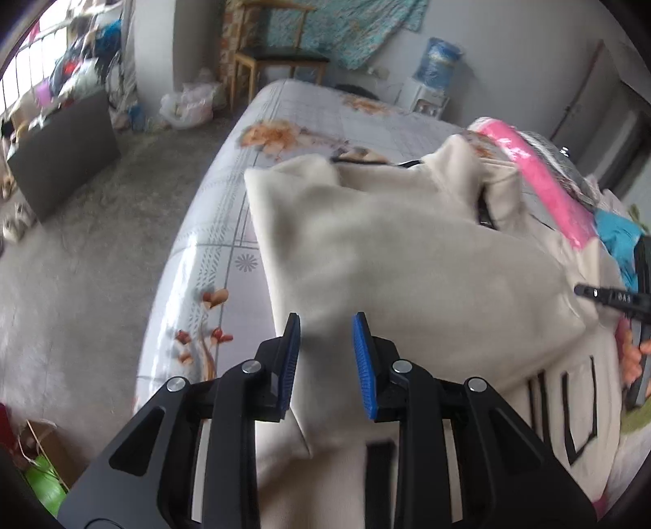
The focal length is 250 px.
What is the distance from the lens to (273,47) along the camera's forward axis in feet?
3.164

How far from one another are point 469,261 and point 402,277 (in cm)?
8.3

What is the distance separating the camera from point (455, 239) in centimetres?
21.3

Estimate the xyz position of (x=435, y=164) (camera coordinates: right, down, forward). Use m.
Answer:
(0.126, -0.114, 0.250)

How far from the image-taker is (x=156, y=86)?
0.896 metres

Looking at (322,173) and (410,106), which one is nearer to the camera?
(322,173)

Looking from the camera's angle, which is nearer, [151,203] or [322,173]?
[322,173]

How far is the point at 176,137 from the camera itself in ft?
3.269

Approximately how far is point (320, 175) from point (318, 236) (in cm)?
6.6

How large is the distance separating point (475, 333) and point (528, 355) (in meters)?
0.071

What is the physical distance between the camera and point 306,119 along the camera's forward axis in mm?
314

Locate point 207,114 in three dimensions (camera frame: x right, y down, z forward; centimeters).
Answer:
(-65.1, -82.0, 108.6)

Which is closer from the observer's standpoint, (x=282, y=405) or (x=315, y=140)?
(x=282, y=405)

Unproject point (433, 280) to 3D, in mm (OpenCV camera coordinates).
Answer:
(85, 13, 184)

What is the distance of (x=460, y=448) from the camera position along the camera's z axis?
5.0 centimetres

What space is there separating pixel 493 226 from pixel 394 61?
5.850ft

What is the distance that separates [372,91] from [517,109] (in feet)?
4.620

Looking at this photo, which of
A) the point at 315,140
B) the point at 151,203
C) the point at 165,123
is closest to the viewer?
the point at 315,140

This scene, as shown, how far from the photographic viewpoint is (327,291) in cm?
15.2

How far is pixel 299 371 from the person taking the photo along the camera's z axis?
12.2cm

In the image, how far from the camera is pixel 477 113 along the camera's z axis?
1555mm

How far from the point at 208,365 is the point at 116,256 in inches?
31.38

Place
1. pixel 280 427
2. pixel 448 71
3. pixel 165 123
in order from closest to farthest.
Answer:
pixel 280 427, pixel 165 123, pixel 448 71
